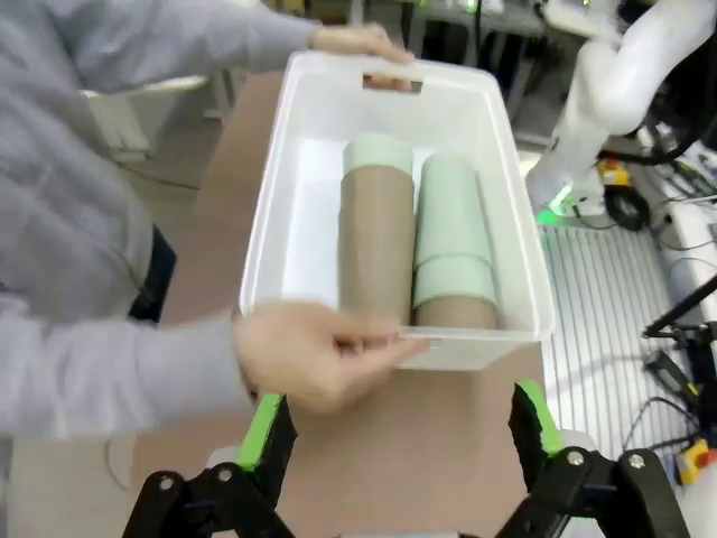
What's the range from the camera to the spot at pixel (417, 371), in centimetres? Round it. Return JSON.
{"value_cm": 57}
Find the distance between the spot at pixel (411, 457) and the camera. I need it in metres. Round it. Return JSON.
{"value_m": 0.51}
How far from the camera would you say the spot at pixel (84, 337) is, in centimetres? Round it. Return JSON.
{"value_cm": 27}
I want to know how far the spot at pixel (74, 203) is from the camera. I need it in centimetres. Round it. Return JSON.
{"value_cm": 41}
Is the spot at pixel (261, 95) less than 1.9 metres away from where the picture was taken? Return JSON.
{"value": true}
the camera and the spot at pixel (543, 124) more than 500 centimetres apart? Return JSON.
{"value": false}
